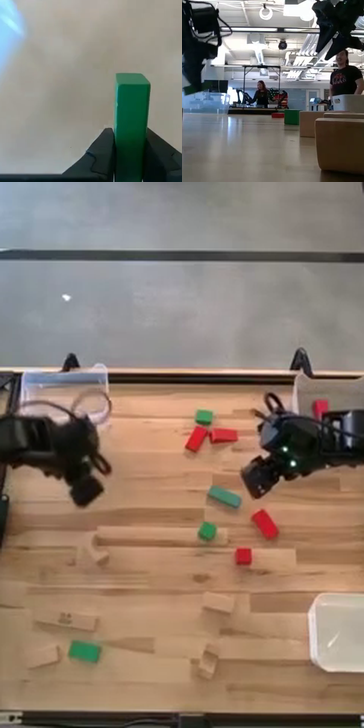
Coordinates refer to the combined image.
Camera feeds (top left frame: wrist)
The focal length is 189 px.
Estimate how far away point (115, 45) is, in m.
0.190
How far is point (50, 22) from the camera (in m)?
0.191
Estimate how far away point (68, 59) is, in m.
0.191
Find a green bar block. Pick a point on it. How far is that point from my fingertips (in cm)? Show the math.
Where the fingertips would meet: pixel (126, 138), depth: about 11.0 cm
Green bar block: pixel (132, 115), depth: about 8.1 cm
Ahead = object depth - fingertip depth = 8.1 - 11.0 = -2.9 cm
Right of the fingertips: about 0.0 cm
Down from the fingertips: about -1.5 cm
Straight-line distance = sqrt(ahead^2 + right^2 + down^2) = sqrt((-2.9)^2 + 0.0^2 + (-1.5)^2) = 3.3 cm
